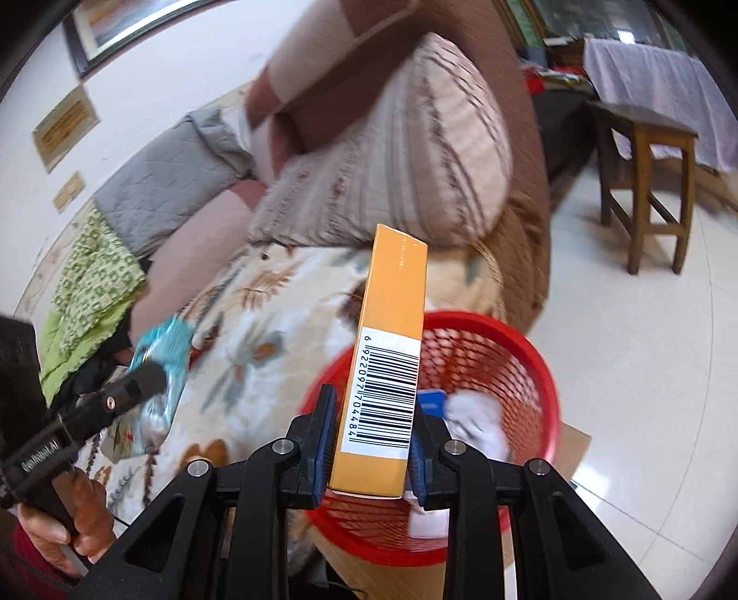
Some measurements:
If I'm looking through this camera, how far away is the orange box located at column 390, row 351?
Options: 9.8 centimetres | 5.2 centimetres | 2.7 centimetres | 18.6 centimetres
9.8 centimetres
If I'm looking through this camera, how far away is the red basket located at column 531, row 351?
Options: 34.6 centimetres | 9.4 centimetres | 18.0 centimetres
18.0 centimetres
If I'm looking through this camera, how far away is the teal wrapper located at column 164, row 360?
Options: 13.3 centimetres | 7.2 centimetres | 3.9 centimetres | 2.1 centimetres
13.3 centimetres
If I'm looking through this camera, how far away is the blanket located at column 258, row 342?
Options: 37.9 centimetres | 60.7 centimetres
37.9 centimetres
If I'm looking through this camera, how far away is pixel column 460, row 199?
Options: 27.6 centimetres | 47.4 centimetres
27.6 centimetres
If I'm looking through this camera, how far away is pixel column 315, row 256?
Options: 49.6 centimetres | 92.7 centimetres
49.6 centimetres
